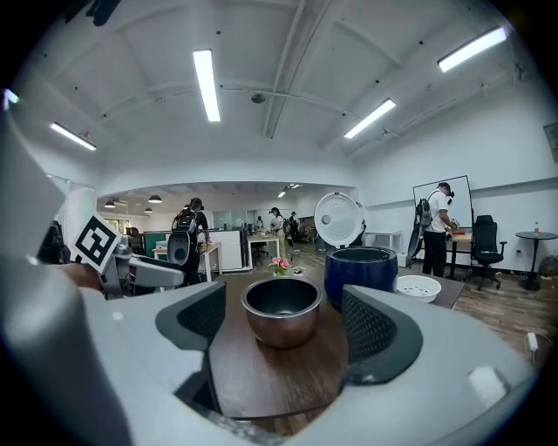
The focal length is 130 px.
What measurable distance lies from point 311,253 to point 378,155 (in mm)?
3571

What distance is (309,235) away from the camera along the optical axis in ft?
20.046

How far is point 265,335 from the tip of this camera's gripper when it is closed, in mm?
290

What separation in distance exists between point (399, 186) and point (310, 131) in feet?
8.500

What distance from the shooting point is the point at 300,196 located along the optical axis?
5955 mm

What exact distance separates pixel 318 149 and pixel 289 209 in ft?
9.569

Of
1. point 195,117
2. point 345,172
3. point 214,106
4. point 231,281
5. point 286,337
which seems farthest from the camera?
point 345,172

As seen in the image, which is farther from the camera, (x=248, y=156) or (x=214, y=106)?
(x=248, y=156)

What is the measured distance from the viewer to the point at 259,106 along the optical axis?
7.179ft

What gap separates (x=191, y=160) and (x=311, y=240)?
556.7cm

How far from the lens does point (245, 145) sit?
9.717 ft

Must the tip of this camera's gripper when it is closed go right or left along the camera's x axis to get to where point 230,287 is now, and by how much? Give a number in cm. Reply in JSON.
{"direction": "left", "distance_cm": 27.8}

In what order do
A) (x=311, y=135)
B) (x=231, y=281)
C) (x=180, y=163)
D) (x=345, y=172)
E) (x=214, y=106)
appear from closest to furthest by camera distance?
(x=231, y=281) < (x=214, y=106) < (x=180, y=163) < (x=311, y=135) < (x=345, y=172)

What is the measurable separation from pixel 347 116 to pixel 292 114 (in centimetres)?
121.0

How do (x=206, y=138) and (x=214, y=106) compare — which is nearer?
(x=214, y=106)

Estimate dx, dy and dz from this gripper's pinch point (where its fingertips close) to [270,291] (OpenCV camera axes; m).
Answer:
(-0.035, 0.200, 0.338)

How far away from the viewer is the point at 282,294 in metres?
0.451

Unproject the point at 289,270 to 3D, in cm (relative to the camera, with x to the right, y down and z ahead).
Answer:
(4.5, 28.7, 74.6)

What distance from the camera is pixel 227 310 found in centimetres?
45.1

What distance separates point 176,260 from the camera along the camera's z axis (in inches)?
54.33

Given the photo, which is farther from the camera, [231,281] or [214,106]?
[214,106]

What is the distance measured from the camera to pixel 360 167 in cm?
355.5

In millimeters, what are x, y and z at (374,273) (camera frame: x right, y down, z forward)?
(291, 165, 350)

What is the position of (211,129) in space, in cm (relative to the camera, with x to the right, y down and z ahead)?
(-179.2, -234.4, 269.1)

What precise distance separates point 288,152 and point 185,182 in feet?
8.752

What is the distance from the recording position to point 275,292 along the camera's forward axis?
1.476 ft

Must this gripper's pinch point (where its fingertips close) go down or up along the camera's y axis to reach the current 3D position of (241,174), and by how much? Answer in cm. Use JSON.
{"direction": "up", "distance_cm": 117.7}
